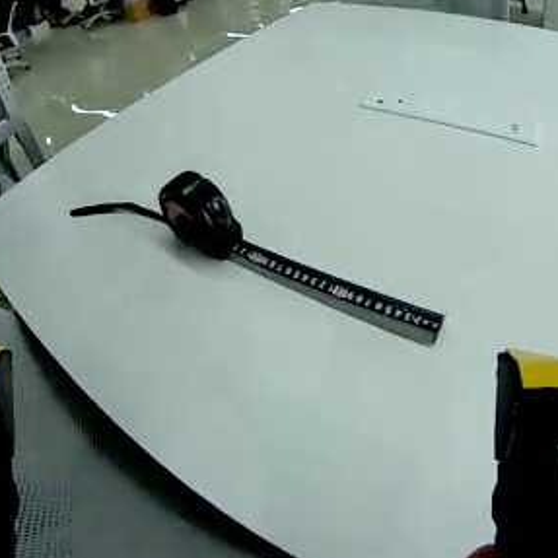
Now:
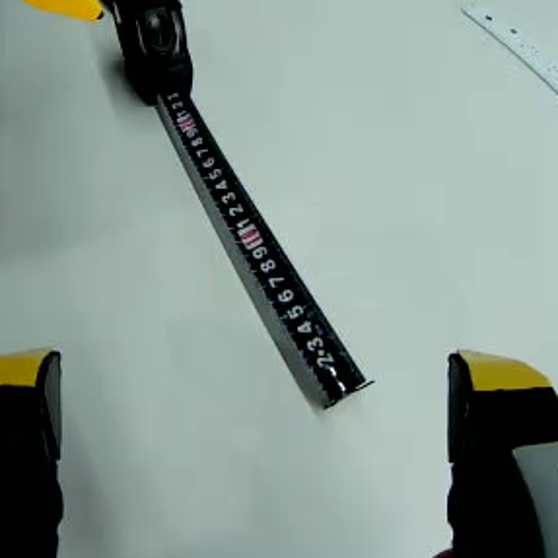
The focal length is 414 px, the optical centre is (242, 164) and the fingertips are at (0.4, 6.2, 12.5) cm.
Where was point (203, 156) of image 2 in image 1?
[285, 270]
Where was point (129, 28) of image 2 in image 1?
[196, 216]
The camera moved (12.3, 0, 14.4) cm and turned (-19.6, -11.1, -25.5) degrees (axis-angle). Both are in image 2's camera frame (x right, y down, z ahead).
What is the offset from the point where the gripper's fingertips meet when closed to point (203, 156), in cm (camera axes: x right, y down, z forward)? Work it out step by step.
Same point in image 1: (285, 270)
Lens distortion: small
Without the rotation = (285, 270) rotated by (19.6, 11.1, 25.5) degrees = (345, 157)
Shift in x = 345 - 203 = 142 px
Pixels from centre = 345 - 242 = 103 px
Depth = (focal length * move right - pixels from centre * move ahead) / shift = (414 * 12.3 - 103 * 14.4) / 142 = (5092.2 - 1483.2) / 142 = 3609 / 142 = 25.4 cm
Right of the camera = (x - centre x) * depth / focal length = (203 - 242) * 25.4 / 414 = -2.4 cm
Down from the camera = (y - centre y) * depth / focal length = (156 - 164) * 25.4 / 414 = -0.5 cm
Offset = (right, down, depth) - fingertips = (-2.4, -0.5, 25.4) - (0.4, 6.2, 12.5) = (-2.8, -6.7, 12.9) cm
Between the fingers? no
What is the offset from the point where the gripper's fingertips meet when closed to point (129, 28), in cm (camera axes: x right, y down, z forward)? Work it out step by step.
Same point in image 1: (196, 216)
Lens distortion: significant, but it mostly cancels in the depth
Without the rotation = (196, 216) rotated by (19.6, 11.1, 25.5) degrees = (288, 70)
Shift in x = 288 - 129 = 159 px
Pixels from centre = 288 - 242 = 46 px
Depth = (focal length * move right - pixels from centre * move ahead) / shift = (414 * 12.3 - 46 * 14.4) / 159 = (5092.2 - 662.4) / 159 = 4429.8 / 159 = 27.9 cm
Right of the camera: about -8.1 cm
Down from the camera: about -9.8 cm
Offset = (right, down, depth) - fingertips = (-8.1, -9.8, 27.9) - (0.4, 6.2, 12.5) = (-8.5, -16.0, 15.4) cm
Between the fingers? no
